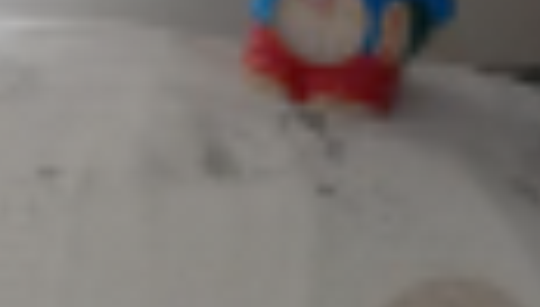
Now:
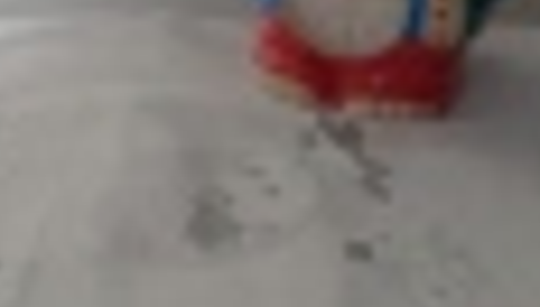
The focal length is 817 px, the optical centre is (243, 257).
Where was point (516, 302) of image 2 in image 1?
[438, 230]
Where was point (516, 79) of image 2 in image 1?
[440, 98]
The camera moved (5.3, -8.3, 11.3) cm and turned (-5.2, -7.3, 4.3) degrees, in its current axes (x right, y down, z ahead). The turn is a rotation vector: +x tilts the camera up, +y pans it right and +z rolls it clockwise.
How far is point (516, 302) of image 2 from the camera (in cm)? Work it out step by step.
In image 1: (438, 230)
Lens distortion: too large to triangulate
Estimated depth ≈ 31.1 cm
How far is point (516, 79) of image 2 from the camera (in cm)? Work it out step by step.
In image 1: (440, 98)
Lens distortion: too large to triangulate
Estimated depth ≈ 45.0 cm
